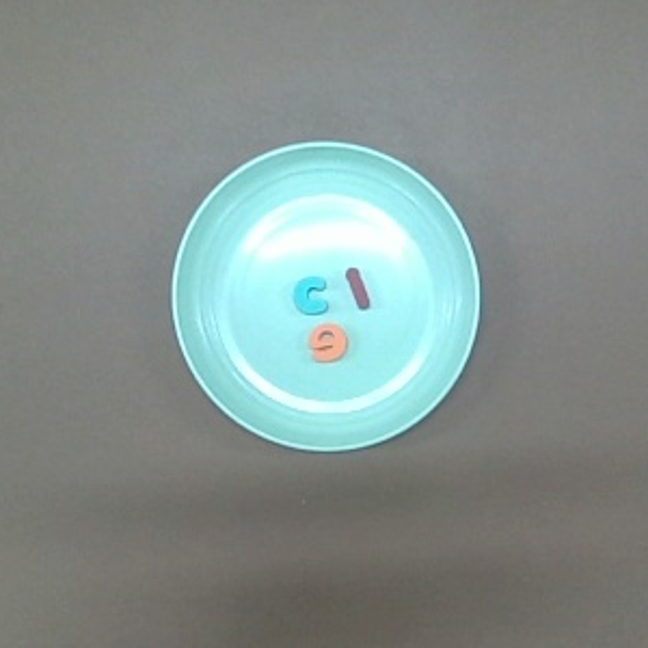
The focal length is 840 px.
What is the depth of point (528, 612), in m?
0.588
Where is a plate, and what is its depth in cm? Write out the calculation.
Location: (327, 299)
Edges: (326, 143), (326, 450)
Apparent size = 450 - 143 = 307 px
Real size: about 19.6 cm
Depth = focal length * real size / apparent size = 840 * 19.6 / 307 = 53.6 cm
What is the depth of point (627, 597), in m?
0.588
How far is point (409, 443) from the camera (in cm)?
57.3
